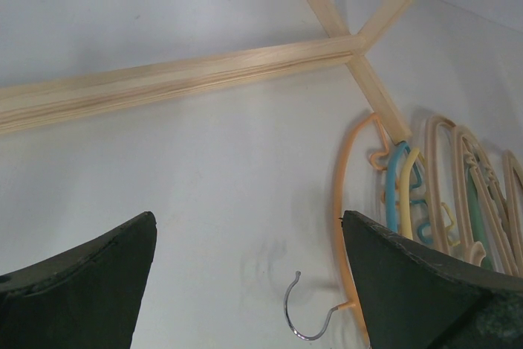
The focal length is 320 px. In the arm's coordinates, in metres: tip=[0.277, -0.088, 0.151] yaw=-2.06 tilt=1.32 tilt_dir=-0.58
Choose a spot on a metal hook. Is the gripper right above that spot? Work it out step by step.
Metal hook: pixel (298, 273)
Going straight down, the gripper lands at: (192, 266)
Offset right in the picture ≈ 0.101 m
Offset up in the picture ≈ -0.002 m
Picture right, in the arm's axes = (cos(yaw), sin(yaw)) = (cos(-2.06), sin(-2.06)) = (-0.470, -0.883)
Picture up, in the arm's axes = (-sin(yaw), cos(yaw)) = (0.883, -0.470)
Move = offset right × picture right + offset up × picture up = 0.101 × (-0.470, -0.883) + (-0.002) × (0.883, -0.470) = (-0.049, -0.088) m
Goal = tip + move = (0.277, -0.088) + (-0.049, -0.088) = (0.228, -0.176) m
Distance to move = √((-0.049)² + (-0.088)²) = 0.101 m
Lined up (within 0.02 m)? 0.101 ≥ 0.02, so no
